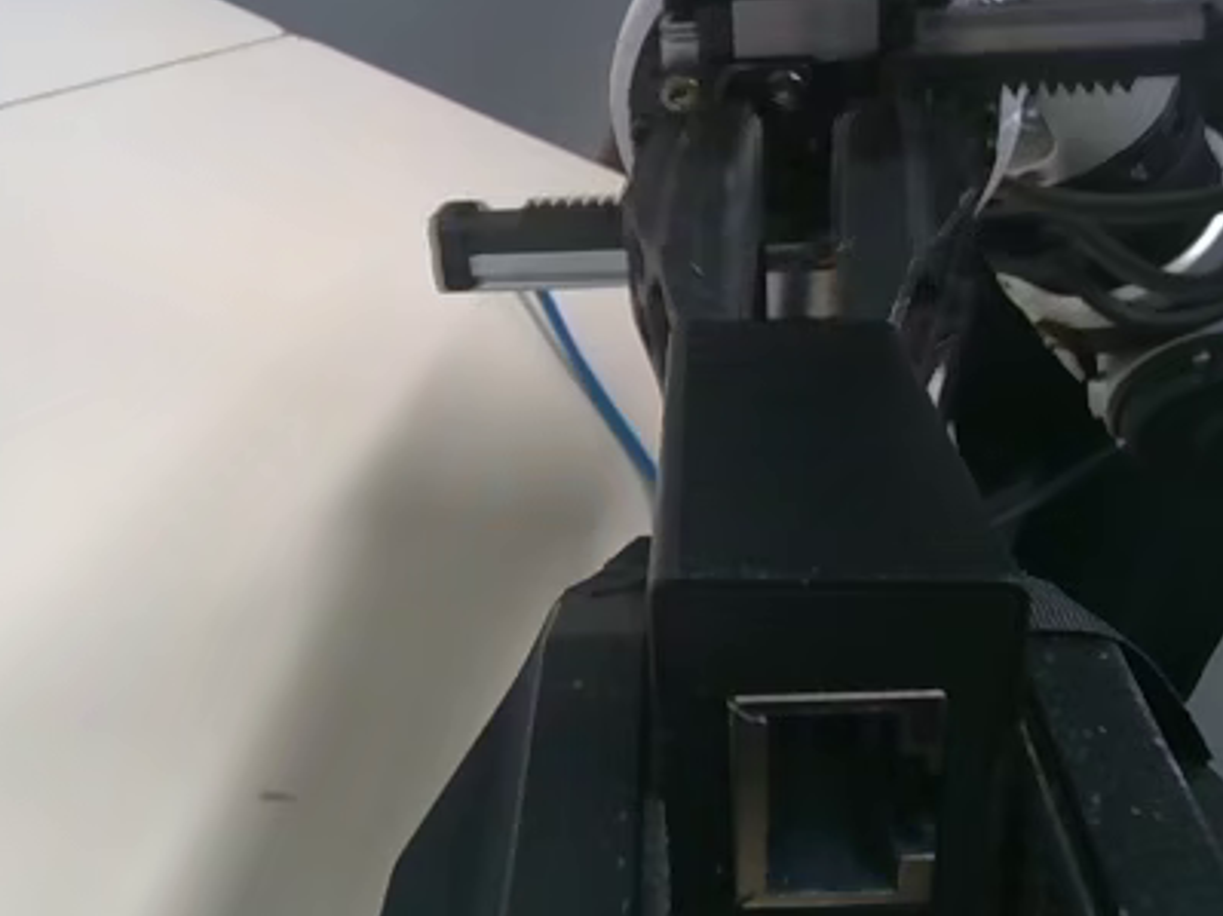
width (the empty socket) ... 1.1 centimeters
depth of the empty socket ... 6.7 centimeters
